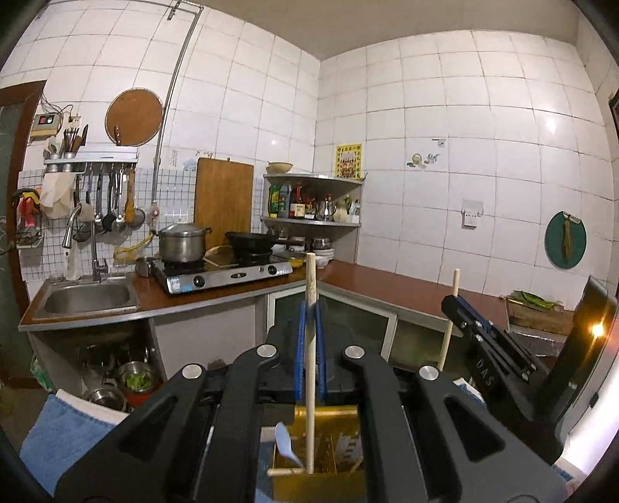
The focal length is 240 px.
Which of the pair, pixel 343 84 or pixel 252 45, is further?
pixel 343 84

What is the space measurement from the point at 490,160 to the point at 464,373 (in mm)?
1255

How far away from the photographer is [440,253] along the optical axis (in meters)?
1.420

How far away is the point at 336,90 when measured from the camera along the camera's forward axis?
6.125ft

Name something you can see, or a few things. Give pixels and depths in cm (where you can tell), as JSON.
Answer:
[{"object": "sink", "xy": [87, 297]}, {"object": "white spoon", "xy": [286, 444], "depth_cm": 23.1}, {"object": "blue towel", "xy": [54, 437]}, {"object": "brown counter", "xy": [387, 282], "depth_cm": 141.7}, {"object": "pale wooden chopstick", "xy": [310, 387]}, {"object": "gas stove", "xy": [224, 271], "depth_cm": 106.5}]

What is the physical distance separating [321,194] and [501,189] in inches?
52.45

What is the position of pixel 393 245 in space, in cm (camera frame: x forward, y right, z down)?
(165.5, 60.6, -1.1)

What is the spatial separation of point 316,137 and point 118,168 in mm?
1686

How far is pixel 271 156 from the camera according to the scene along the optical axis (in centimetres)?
176.3

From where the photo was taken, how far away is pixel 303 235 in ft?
6.428

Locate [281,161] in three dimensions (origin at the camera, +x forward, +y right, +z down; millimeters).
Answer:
(1845, -226, -694)

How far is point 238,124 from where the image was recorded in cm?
149.1

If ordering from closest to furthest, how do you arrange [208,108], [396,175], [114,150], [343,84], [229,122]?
[114,150] → [208,108] → [229,122] → [396,175] → [343,84]

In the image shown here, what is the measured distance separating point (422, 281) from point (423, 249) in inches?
8.74

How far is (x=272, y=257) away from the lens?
4.724 feet

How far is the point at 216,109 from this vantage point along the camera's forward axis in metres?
1.341

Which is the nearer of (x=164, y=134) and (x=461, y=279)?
(x=164, y=134)

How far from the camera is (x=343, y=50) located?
171.2 cm
